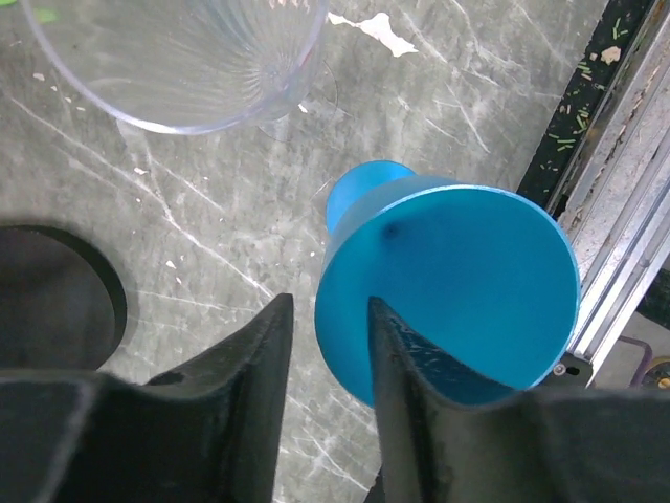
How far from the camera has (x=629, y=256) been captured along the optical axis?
297 mm

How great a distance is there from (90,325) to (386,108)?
0.832 feet

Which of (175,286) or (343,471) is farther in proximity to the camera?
(343,471)

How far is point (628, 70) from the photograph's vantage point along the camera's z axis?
0.887ft

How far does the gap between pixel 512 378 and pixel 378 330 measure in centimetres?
6.3

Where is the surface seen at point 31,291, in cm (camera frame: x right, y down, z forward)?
(-20.7, 2.6, 27.8)

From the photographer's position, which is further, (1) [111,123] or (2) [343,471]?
(2) [343,471]

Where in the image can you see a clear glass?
(178, 64)

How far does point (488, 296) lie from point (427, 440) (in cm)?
11.7

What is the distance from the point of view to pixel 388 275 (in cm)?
21.2

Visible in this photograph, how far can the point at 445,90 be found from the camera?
267 millimetres

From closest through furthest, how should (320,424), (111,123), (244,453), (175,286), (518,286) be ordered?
(244,453)
(518,286)
(111,123)
(175,286)
(320,424)

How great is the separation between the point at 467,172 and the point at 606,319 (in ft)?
0.523

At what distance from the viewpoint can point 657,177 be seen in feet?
0.931

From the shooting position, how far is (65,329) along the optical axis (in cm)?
28.6

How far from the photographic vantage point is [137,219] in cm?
28.5

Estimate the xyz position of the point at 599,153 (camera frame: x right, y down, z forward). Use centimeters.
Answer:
(18.3, -6.9, 27.9)

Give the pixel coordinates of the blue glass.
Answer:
(460,272)

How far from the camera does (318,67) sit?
0.262 metres
